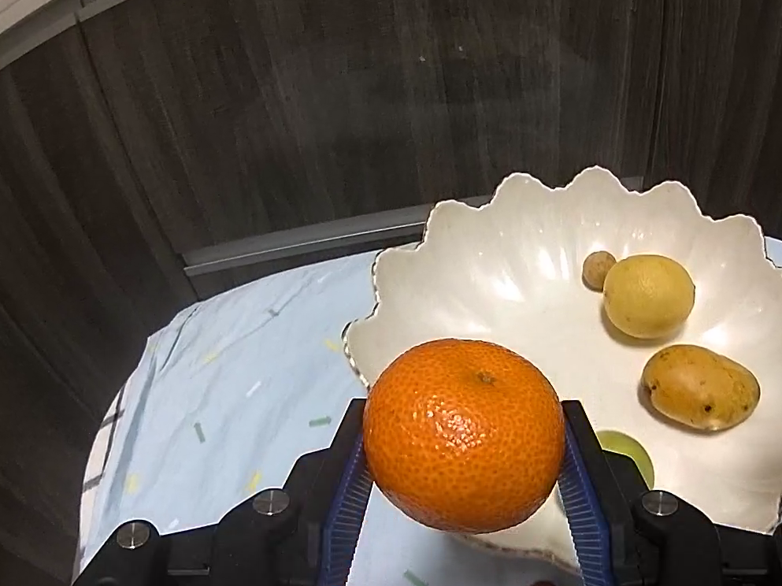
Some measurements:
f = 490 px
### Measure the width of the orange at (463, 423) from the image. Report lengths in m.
0.042 meters

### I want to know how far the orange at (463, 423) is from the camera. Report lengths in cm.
9.1 centimeters

